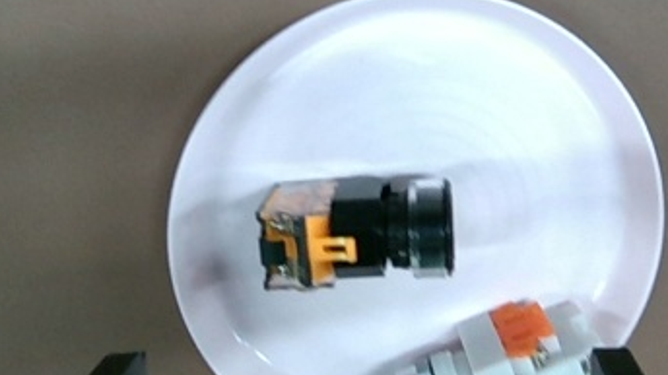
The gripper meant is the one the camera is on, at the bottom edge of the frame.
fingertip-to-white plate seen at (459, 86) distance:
13.6 centimeters
